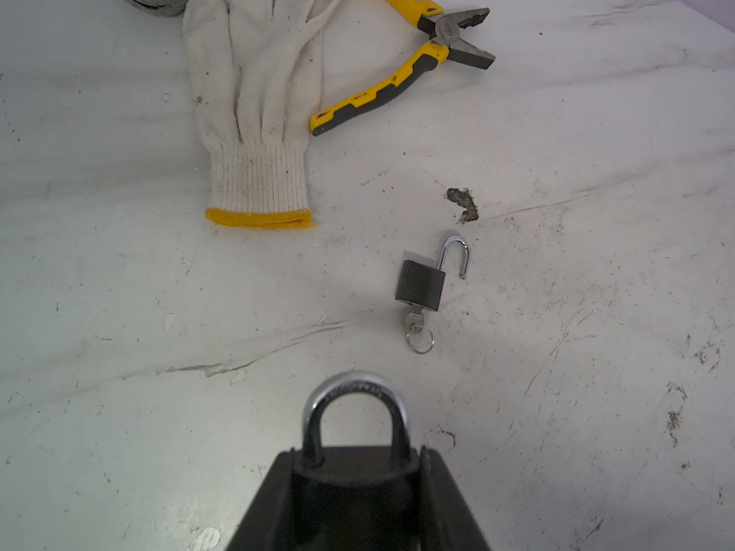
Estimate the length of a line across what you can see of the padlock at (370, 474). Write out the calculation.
True size ≈ 2.9 cm
Edges: (292, 474), (418, 474)
Apparent size = 418 - 292 = 126 px
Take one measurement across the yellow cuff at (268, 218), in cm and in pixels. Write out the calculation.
True size ≈ 6.8 cm
Edges: (207, 218), (311, 219)
Apparent size = √((311 - 207)² + (219 - 218)²) = 104 px
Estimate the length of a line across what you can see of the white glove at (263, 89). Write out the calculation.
True size ≈ 8.7 cm
Edges: (191, 76), (319, 100)
Apparent size = √((319 - 191)² + (100 - 76)²) = 130 px
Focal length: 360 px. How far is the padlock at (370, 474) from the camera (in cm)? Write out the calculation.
Distance from the camera = focal length × true size / apparent size = 360 × 2.9 / 126 = 8.3 cm
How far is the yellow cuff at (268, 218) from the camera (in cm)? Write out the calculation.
Distance from the camera = focal length × true size / apparent size = 360 × 6.8 / 104 = 23.5 cm
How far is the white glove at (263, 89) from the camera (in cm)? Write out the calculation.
Distance from the camera = focal length × true size / apparent size = 360 × 8.7 / 130 = 24.1 cm
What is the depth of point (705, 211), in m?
0.336
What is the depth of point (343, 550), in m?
0.079
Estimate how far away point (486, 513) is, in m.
0.262
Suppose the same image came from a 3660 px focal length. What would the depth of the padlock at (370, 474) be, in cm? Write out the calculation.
Distance from the camera = focal length × true size / apparent size = 3660 × 2.9 / 126 = 84.2 cm
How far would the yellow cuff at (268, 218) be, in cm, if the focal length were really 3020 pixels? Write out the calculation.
Distance from the camera = focal length × true size / apparent size = 3020 × 6.8 / 104 = 197.5 cm
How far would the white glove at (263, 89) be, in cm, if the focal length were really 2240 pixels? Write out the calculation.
Distance from the camera = focal length × true size / apparent size = 2240 × 8.7 / 130 = 149.9 cm
